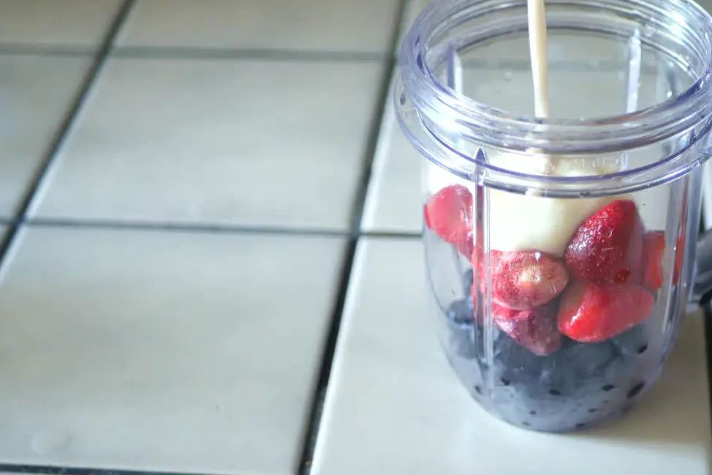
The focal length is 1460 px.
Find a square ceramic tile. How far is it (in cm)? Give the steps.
Pixel: (449, 424)
Endpoints: (334, 365), (710, 447)
Span in pixels = sqrt((710 - 334)**2 + (447 - 365)**2) = 385 px
Physical span ~ 13.8 cm
Depth = focal length * physical span / span in pixels = 1460 * 13.8 / 385 = 52.3 cm
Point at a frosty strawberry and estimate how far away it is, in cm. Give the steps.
Pixel: (602, 310)
Endpoints: (558, 318), (653, 301)
Span in pixels = sqrt((653 - 558)**2 + (318 - 301)**2) = 97 px
Physical span ~ 3.1 cm
Depth = focal length * physical span / span in pixels = 1460 * 3.1 / 97 = 46.7 cm
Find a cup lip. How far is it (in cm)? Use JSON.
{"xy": [580, 127], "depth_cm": 43.7}
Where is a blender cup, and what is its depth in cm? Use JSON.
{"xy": [581, 186], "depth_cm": 45.4}
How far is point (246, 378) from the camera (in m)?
0.538
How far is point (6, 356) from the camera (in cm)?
54.7
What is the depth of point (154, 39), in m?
0.701
